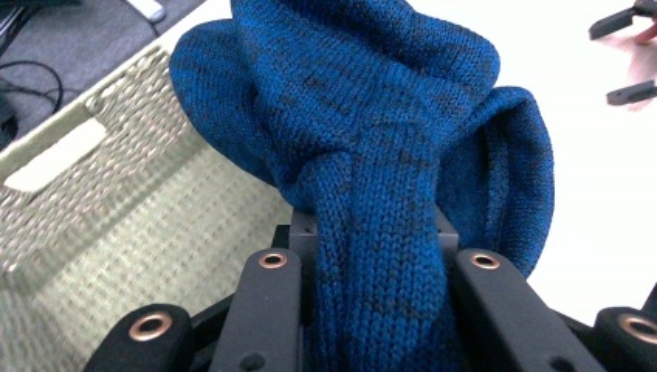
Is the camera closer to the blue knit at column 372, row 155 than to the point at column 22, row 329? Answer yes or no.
yes
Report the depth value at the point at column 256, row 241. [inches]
roughly 13.3 inches
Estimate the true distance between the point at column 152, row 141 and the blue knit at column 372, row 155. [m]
roughly 0.335 meters
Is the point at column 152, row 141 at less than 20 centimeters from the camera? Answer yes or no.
no
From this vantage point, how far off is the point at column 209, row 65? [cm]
roughly 12.5 centimeters
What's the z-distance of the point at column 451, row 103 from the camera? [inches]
roughly 3.7 inches
